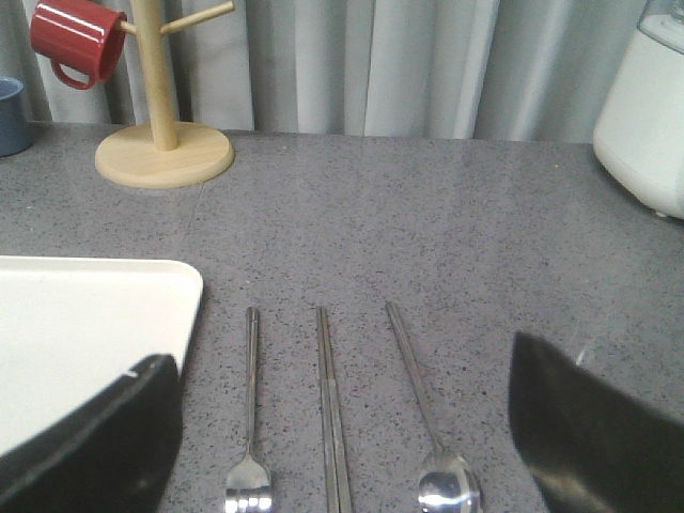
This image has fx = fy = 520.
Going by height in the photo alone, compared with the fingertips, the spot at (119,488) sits lower.
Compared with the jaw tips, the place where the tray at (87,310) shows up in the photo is higher.
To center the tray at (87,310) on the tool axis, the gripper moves 20 cm left and 12 cm down.
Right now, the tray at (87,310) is 34 cm from the gripper tips.
